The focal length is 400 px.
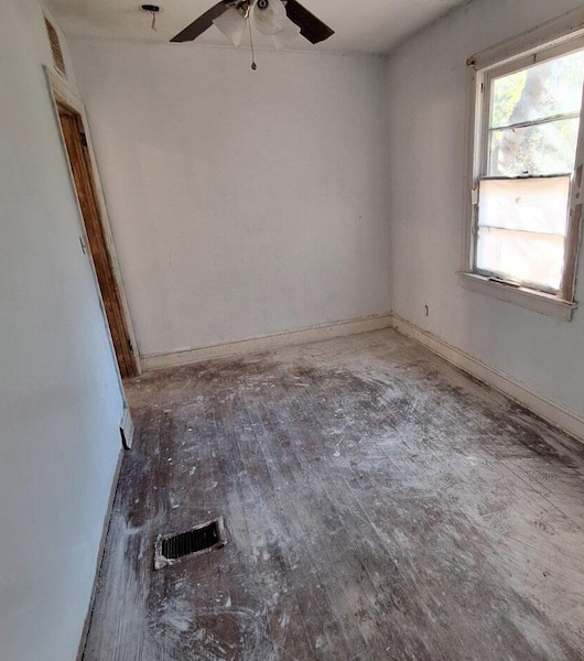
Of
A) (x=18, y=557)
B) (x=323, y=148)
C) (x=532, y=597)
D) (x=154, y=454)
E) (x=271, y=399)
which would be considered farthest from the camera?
(x=323, y=148)

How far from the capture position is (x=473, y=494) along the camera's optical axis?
6.33 ft

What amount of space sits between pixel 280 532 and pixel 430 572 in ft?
2.17

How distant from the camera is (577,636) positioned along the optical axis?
1.30 metres

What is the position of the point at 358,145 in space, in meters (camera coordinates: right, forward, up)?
(0.63, 3.64, 1.72)

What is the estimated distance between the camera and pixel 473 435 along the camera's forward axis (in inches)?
93.2

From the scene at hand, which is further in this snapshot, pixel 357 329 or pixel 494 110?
pixel 357 329

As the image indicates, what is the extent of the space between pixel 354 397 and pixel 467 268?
1.31 metres

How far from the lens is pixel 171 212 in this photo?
336 centimetres

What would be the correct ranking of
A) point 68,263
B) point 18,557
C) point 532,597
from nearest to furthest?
point 18,557
point 532,597
point 68,263

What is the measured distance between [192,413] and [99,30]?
2714 millimetres

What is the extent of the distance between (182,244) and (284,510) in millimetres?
2395

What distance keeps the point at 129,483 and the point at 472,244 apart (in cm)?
276

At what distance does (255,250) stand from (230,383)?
1234 millimetres

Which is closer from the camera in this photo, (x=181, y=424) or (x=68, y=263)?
(x=68, y=263)

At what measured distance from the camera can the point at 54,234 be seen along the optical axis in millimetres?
1880

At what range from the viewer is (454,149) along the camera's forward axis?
2877 millimetres

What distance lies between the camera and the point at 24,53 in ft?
6.16

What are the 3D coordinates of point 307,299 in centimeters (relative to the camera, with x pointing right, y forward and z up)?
(17, 393, 31)

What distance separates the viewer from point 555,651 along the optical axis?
4.15 ft

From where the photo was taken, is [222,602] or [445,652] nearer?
[445,652]

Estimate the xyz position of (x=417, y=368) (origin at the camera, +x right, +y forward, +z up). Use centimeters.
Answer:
(106, 328, -32)

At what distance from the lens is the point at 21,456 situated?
124cm
